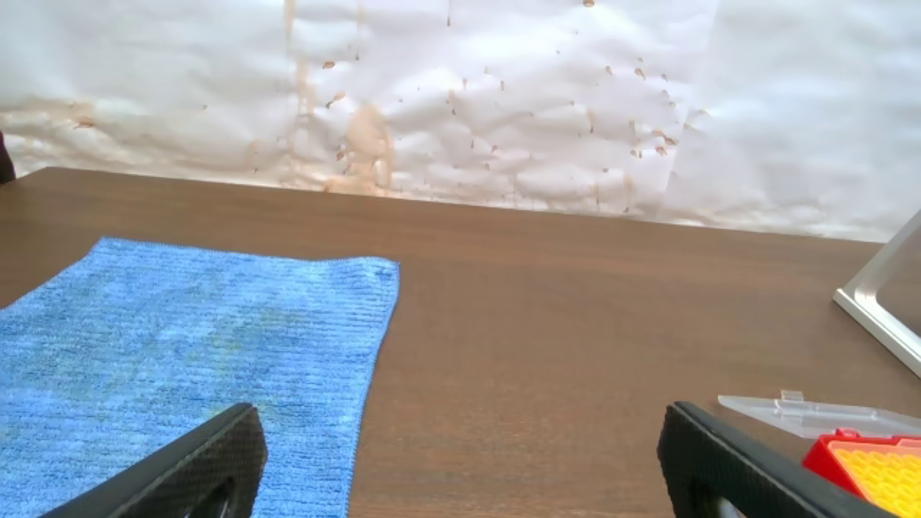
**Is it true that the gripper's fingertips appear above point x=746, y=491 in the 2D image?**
Yes.

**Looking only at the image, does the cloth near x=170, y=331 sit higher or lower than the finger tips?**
The cloth near x=170, y=331 is higher in the image.

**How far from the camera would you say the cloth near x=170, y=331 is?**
Close to 0.361 m.

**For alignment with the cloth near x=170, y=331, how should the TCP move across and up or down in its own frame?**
Go 0.232 m to the left and 0.136 m down.

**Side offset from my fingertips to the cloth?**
Approximately 0.232 m to the left.

